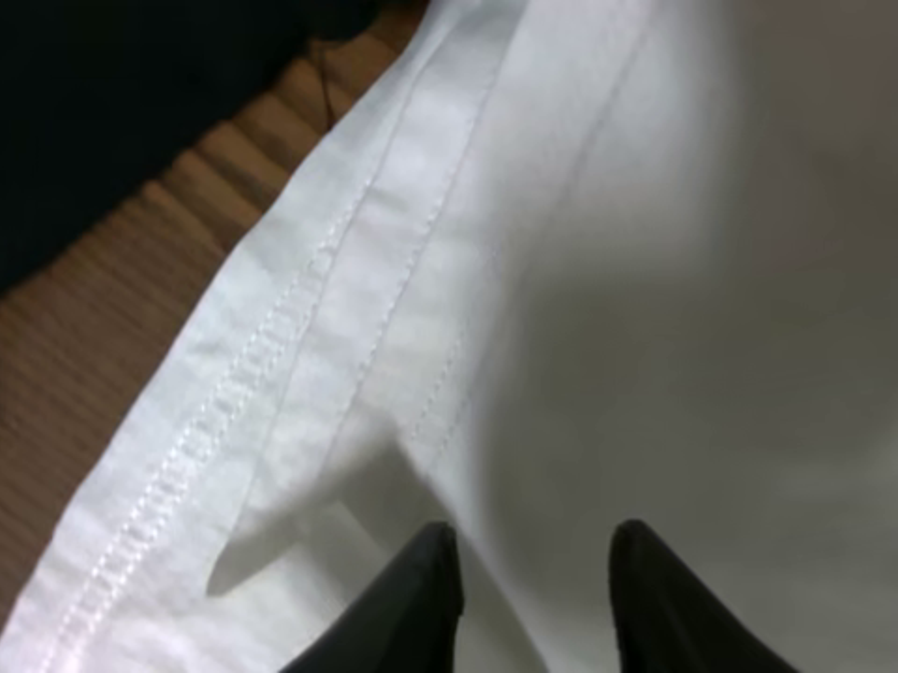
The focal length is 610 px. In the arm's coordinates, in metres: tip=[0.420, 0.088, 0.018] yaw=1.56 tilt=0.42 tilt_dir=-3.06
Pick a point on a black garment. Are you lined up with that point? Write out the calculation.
Black garment: pixel (85, 85)
Going straight down, the gripper lands at: (535, 499)
Gap right in the picture: about -0.084 m
Gap up in the picture: about 0.079 m
Picture right, in the arm's axes = (cos(yaw), sin(yaw)) = (cos(1.56), sin(1.56)) = (0.011, 1.000)
Picture up, in the arm's axes = (-sin(yaw), cos(yaw)) = (-1.000, 0.011)
Move = gap right * picture right + gap up * picture up = -0.084 * (0.011, 1.000) + 0.079 * (-1.000, 0.011) = (-0.080, -0.083) m
Target = tip + move = (0.420, 0.088) + (-0.080, -0.083) = (0.340, 0.005) m
Length of the move = sqrt((-0.080)^2 + (-0.083)^2) = 0.115 m
Lined up (within 0.02 m)? 0.115 >= 0.02, so no
